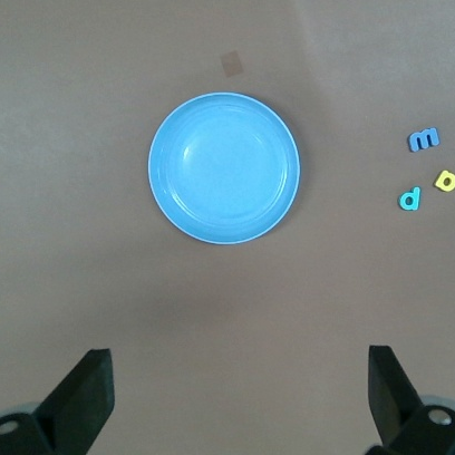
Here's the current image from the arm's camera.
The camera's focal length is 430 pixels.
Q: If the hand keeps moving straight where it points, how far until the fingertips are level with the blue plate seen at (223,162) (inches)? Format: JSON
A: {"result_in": 16.5}
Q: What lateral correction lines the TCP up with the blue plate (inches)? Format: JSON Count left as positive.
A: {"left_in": 2.1}
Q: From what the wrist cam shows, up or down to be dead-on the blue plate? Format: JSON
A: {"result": "up"}
